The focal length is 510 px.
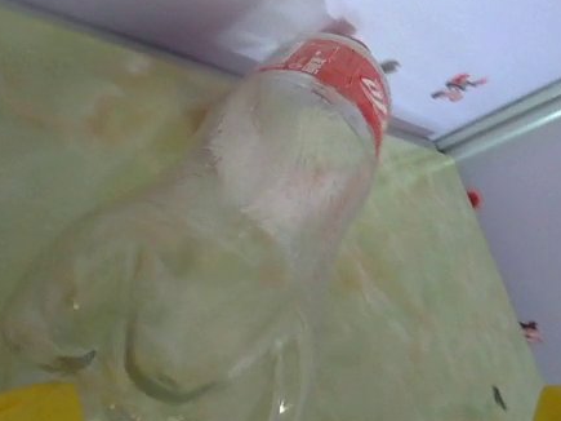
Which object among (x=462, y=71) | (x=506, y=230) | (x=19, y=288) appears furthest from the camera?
(x=506, y=230)

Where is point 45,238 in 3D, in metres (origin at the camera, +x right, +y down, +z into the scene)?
(-0.060, 0.007, 0.131)

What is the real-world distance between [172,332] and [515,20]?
327 mm

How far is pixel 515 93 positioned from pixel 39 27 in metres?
0.507

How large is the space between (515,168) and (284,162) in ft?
1.695

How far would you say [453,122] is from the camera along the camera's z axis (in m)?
0.555

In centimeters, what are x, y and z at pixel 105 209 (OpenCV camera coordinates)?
(-5.1, 0.0, 14.9)

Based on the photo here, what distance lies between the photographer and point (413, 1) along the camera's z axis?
0.275m

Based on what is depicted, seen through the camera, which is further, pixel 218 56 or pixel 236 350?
pixel 218 56

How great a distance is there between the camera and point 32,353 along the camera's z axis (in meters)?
0.116

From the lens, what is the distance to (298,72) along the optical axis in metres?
0.185

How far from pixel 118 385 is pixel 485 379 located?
1.064ft

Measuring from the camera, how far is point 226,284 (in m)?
0.166

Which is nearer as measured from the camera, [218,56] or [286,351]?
[286,351]

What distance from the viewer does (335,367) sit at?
21.5 cm

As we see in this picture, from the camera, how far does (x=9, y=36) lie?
14.6cm

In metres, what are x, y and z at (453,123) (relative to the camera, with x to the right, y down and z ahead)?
(0.194, -0.097, 0.561)

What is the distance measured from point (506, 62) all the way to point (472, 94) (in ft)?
0.194

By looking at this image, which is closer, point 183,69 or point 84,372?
point 84,372

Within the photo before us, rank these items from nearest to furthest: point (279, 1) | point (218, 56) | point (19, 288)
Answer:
point (19, 288) → point (279, 1) → point (218, 56)

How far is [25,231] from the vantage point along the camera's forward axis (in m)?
0.127

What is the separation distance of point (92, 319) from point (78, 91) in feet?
0.238

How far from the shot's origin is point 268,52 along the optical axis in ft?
0.884
